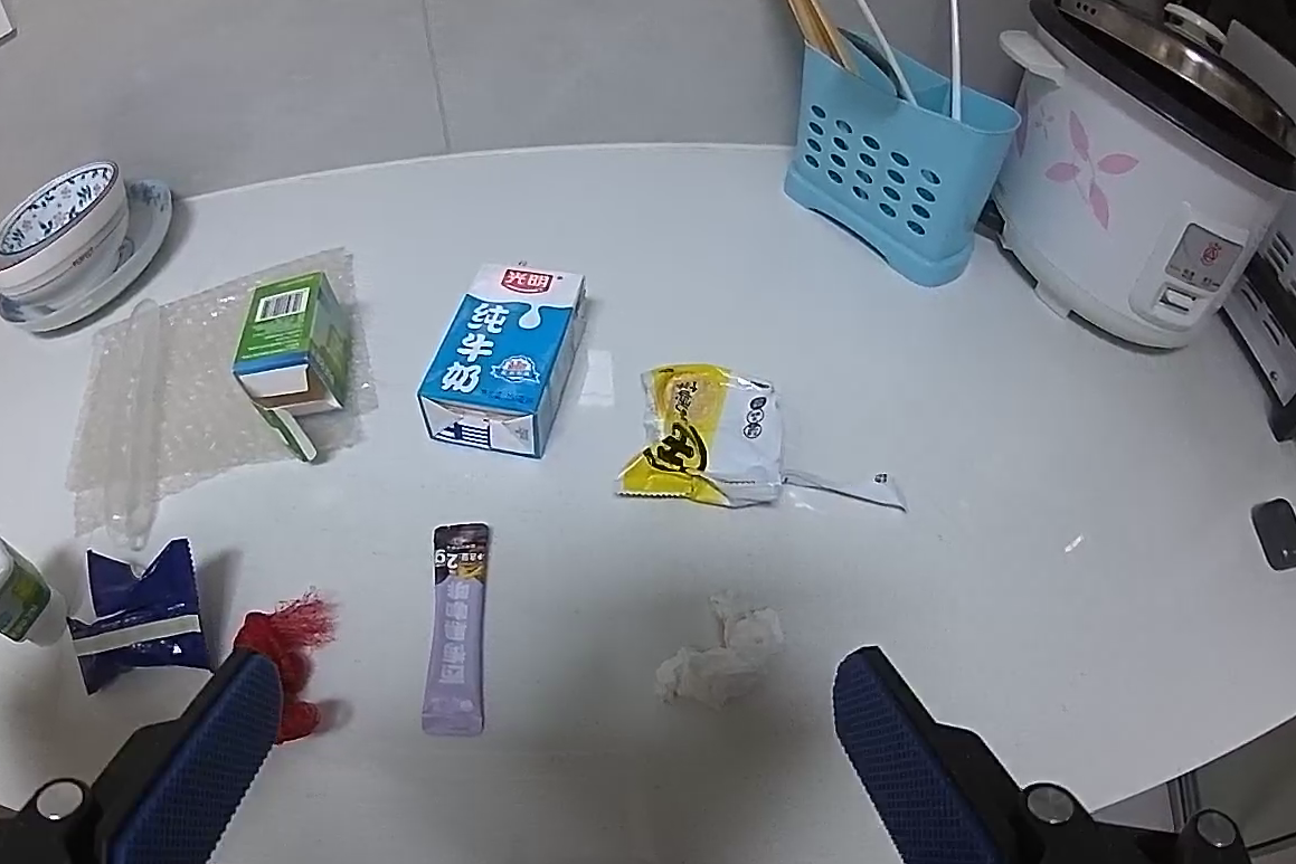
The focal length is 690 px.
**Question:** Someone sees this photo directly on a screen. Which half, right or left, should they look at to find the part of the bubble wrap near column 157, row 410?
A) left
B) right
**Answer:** A

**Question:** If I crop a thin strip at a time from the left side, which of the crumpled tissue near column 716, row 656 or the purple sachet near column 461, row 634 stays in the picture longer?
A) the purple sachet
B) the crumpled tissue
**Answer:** B

